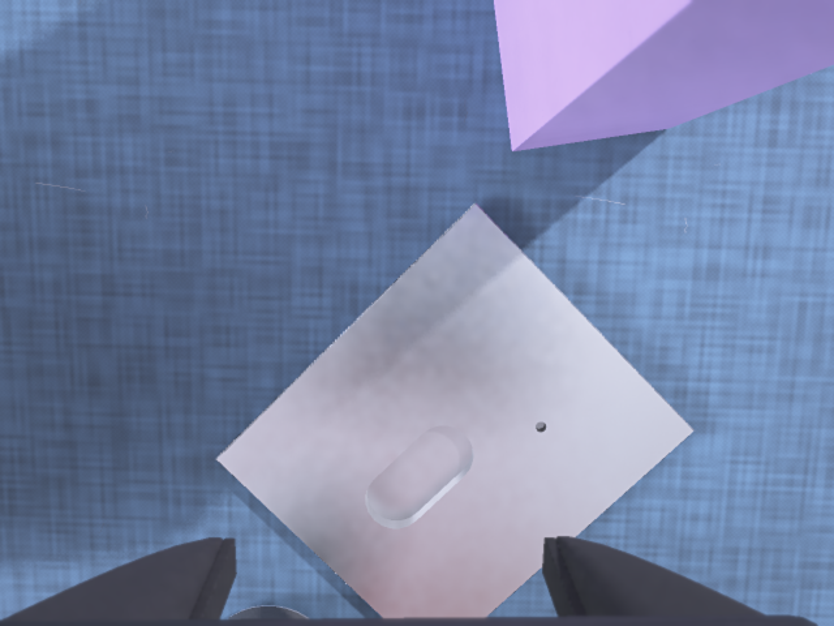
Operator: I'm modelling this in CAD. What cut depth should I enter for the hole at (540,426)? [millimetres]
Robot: 4
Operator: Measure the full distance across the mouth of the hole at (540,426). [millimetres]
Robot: 4
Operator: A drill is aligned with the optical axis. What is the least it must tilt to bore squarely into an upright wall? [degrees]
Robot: 82
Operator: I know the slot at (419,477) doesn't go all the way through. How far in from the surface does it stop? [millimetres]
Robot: 7
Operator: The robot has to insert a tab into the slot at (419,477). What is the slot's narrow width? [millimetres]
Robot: 23
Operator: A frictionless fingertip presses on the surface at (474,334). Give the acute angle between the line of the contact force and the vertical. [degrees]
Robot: 0
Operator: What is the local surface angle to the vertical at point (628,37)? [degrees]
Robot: 0
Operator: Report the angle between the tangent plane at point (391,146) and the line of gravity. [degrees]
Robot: 90
